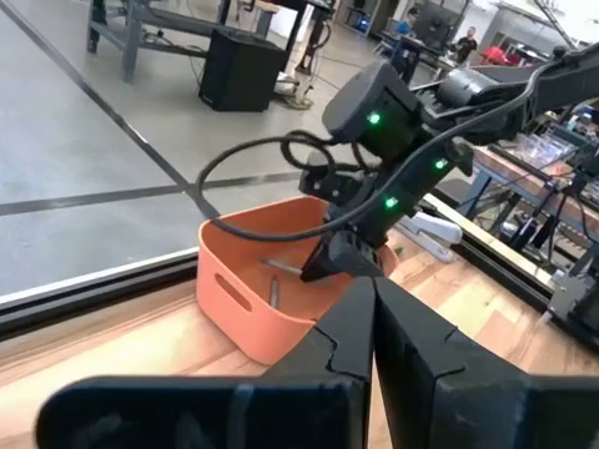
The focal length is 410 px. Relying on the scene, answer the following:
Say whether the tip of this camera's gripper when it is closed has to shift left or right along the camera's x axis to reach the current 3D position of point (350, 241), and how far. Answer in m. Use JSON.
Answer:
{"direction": "right", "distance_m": 0.028}

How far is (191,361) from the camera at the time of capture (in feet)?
1.16

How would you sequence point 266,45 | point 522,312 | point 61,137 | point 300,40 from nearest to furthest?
point 522,312 → point 61,137 → point 266,45 → point 300,40

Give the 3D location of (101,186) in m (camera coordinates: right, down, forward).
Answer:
(-0.950, -0.184, 2.063)

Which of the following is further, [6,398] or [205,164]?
[205,164]

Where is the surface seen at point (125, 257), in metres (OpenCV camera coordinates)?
(-0.696, 0.134, 1.708)

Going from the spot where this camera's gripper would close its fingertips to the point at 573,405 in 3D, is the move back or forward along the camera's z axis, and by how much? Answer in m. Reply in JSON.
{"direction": "back", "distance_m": 0.075}

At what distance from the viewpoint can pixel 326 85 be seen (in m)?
5.01

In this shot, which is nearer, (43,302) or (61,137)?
(43,302)

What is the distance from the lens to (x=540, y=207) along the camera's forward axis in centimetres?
147.4

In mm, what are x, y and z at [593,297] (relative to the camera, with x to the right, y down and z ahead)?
(454, 113, 575)

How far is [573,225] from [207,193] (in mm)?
1792

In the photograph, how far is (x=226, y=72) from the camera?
127.87 inches

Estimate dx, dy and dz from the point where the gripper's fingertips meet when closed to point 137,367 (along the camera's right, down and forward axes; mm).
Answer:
(-149, 94, 226)

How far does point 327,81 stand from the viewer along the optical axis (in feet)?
16.86

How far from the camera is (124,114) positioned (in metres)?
2.81

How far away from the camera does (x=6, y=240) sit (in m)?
1.59

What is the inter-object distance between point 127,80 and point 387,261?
3.42 meters

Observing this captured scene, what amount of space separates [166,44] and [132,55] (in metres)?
0.37

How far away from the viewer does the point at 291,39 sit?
4.09 metres

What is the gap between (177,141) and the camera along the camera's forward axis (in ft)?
8.98

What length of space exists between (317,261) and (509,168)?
1.39m

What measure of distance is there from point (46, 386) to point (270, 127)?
3.39m

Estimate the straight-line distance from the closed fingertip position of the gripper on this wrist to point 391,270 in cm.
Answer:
34.7

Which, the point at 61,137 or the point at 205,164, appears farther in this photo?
the point at 205,164

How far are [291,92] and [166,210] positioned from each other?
8.464 ft

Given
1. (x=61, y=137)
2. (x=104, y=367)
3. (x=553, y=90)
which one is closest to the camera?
(x=104, y=367)
